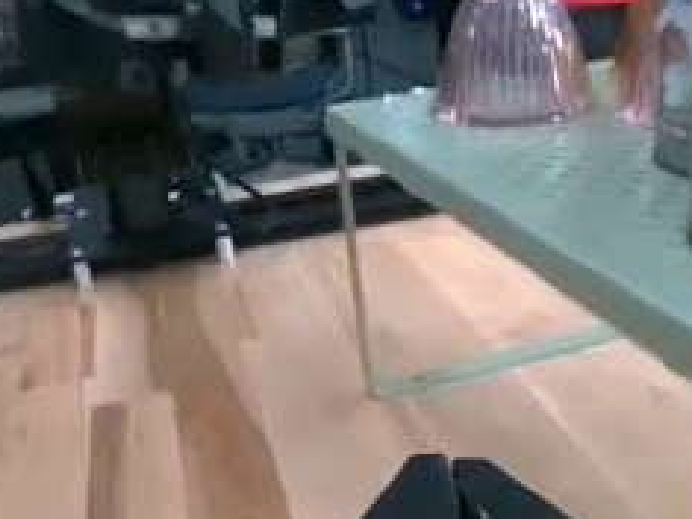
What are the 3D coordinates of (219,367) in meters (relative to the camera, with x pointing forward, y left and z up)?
(0.557, 0.073, -0.063)

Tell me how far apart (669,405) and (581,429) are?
0.048 meters

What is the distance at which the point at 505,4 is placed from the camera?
15.07 inches

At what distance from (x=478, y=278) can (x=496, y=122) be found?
267 mm

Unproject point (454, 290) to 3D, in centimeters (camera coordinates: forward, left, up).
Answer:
(62.0, -7.2, -2.1)

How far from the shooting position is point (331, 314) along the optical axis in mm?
607

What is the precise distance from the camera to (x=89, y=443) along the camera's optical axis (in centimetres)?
48.8

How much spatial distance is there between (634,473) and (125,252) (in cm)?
43.9

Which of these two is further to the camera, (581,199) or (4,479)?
(4,479)

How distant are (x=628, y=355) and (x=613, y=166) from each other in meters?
0.223

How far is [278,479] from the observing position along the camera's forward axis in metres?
0.436

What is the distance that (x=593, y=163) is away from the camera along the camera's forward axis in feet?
1.038

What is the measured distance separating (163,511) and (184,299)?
0.853 ft

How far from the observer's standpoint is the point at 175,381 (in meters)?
0.547

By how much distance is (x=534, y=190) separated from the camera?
295 millimetres

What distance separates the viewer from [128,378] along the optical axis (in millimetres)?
554

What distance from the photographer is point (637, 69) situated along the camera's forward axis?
14.63 inches

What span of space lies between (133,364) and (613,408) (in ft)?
0.929

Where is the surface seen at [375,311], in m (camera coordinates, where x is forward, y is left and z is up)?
(0.604, -0.020, -0.034)
